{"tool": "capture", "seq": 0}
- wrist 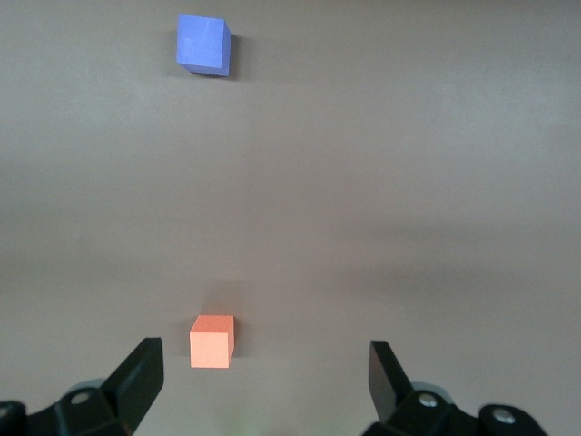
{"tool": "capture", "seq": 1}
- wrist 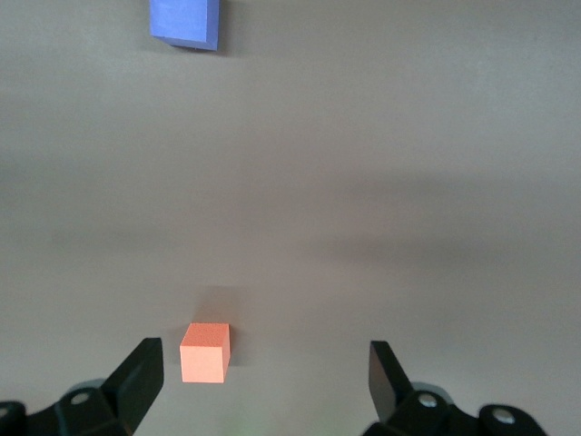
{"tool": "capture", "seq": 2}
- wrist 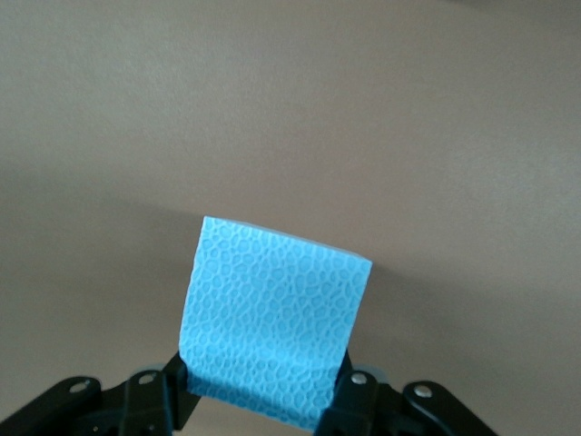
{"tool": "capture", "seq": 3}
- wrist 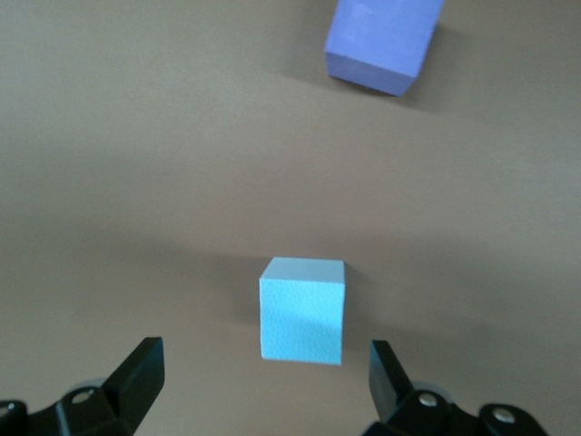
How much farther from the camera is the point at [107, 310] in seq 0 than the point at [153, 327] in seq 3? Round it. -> 27 centimetres
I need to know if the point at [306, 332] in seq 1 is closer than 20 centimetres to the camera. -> nope
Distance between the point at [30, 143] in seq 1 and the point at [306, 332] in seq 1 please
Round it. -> 47 centimetres
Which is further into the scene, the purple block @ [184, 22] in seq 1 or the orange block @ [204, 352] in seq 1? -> the orange block
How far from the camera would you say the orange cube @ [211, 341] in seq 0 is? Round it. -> 55 centimetres
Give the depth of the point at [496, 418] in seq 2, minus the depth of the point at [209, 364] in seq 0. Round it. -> -35 centimetres
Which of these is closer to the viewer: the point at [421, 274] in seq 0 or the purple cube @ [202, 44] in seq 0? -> the purple cube @ [202, 44] in seq 0
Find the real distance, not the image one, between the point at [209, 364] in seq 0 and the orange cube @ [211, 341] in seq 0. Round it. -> 4 centimetres
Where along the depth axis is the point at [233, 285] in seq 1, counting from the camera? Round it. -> 53 centimetres
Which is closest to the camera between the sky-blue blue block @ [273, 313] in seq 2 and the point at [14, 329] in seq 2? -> the sky-blue blue block @ [273, 313] in seq 2
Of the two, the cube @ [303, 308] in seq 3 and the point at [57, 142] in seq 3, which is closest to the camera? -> the cube @ [303, 308] in seq 3
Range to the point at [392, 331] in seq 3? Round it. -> 30 centimetres
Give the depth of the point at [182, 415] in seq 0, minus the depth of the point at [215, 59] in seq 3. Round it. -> 36 centimetres
